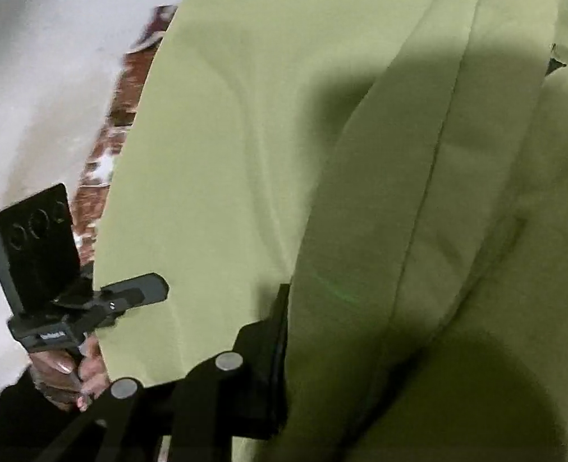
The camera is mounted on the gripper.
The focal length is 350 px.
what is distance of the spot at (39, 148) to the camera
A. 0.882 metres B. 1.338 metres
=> A
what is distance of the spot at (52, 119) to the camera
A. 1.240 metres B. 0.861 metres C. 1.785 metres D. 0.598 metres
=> B
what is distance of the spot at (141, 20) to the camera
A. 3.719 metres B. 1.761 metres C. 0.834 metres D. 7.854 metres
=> C
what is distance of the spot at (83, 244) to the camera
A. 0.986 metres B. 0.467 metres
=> A
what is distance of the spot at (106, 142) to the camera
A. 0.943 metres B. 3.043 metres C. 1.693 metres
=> A
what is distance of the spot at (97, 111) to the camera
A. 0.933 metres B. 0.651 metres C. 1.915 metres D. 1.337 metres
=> A
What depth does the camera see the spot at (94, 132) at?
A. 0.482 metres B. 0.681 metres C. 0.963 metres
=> C
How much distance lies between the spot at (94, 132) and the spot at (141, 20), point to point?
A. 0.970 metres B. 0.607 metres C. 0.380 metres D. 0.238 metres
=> C
